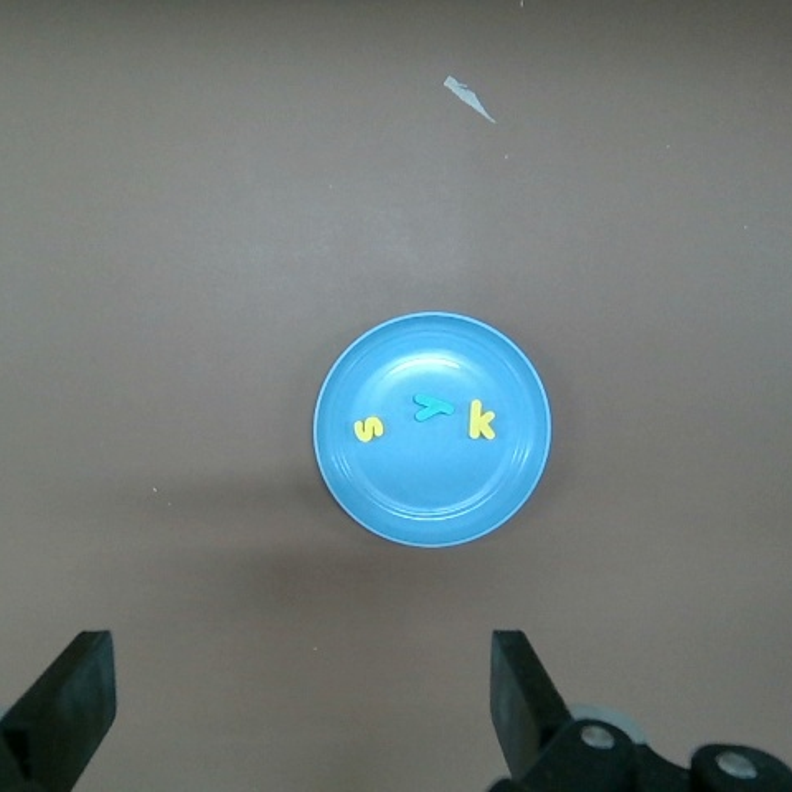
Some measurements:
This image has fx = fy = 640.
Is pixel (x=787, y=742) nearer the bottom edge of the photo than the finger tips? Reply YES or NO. YES.
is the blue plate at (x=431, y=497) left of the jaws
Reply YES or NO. NO
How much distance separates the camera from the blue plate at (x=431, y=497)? The camera is 55.3 centimeters from the blue plate at (x=431, y=497).
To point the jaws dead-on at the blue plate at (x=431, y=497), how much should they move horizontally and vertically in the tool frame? Aligning the claw with the blue plate at (x=431, y=497) in gripper coordinates takes 8.4 centimeters to the right and 5.3 centimeters down.
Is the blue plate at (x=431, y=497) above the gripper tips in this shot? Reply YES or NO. YES.
